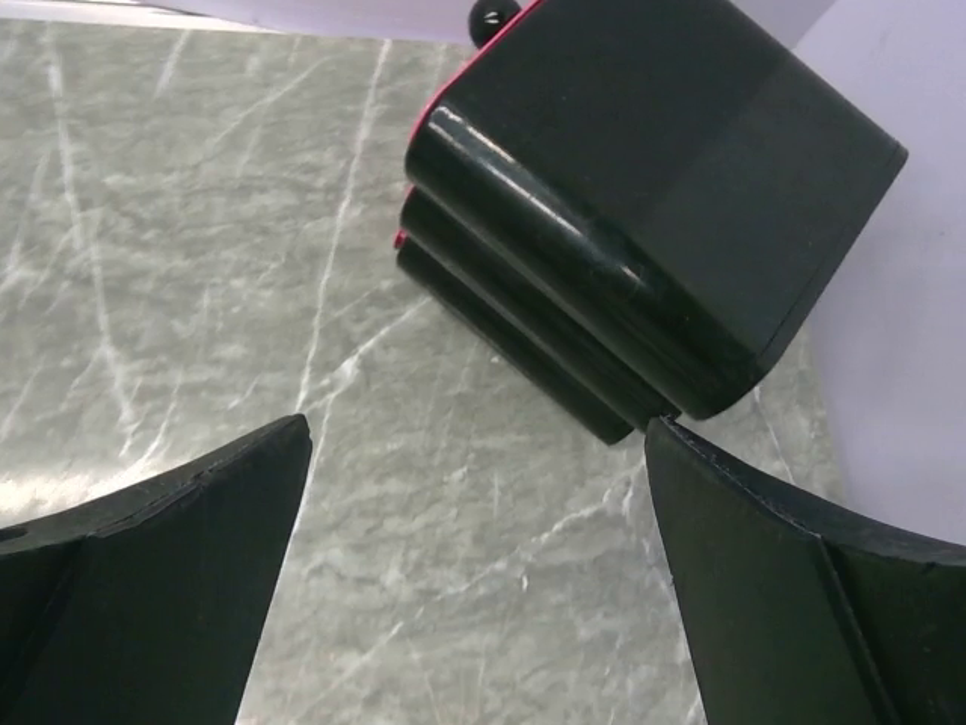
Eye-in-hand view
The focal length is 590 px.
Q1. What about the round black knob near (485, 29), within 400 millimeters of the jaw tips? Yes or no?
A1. Yes

